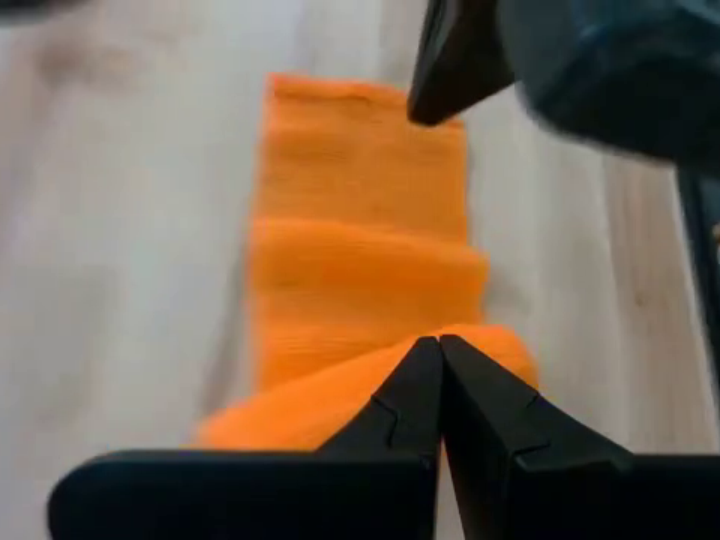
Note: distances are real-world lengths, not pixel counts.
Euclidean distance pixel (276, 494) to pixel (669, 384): 24 cm
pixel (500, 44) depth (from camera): 14 cm
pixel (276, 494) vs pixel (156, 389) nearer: Pixel (276, 494)
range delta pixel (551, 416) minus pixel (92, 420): -10 cm
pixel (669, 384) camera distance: 22 cm
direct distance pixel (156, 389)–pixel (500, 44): 16 cm
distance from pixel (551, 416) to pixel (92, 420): 16 cm
